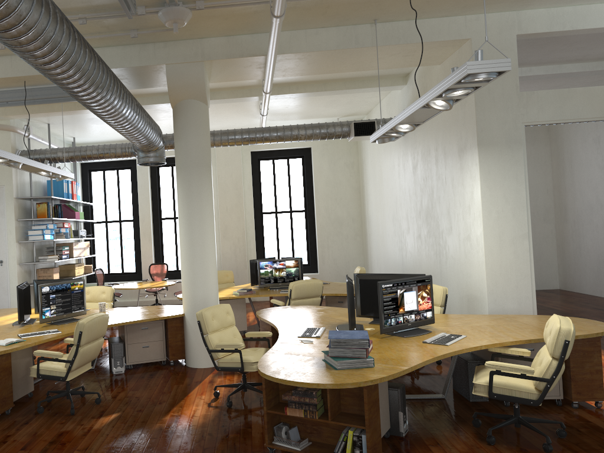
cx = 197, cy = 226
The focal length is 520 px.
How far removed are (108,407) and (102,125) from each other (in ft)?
25.2

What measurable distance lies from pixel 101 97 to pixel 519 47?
6566mm

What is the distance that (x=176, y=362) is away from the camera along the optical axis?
7.59 meters

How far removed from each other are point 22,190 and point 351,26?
288 inches

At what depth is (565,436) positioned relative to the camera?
432cm

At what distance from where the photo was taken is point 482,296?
6.69 m

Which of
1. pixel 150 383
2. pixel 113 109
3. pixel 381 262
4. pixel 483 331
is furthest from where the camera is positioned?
pixel 381 262

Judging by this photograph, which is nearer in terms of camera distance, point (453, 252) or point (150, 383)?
point (150, 383)

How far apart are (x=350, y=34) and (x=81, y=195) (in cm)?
924

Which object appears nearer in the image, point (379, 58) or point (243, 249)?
point (379, 58)

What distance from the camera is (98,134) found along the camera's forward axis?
12958 millimetres

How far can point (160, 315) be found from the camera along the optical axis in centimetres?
731

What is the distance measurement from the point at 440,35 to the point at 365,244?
23.6 ft

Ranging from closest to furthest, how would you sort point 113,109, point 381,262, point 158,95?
1. point 113,109
2. point 158,95
3. point 381,262

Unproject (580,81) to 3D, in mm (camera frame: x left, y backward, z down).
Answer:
(-7501, -10239, -2846)

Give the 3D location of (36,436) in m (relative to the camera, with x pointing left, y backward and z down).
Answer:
(1.53, -5.00, 2.00)

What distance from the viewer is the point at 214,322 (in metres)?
5.81

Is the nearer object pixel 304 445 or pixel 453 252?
pixel 304 445

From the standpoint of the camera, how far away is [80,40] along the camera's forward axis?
4.64 m

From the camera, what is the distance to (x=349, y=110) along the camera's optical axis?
38.5 ft

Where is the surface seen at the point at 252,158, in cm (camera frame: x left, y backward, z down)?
(-146, -1395, -180)

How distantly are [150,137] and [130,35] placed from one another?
1.98m

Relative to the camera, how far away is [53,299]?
699 centimetres
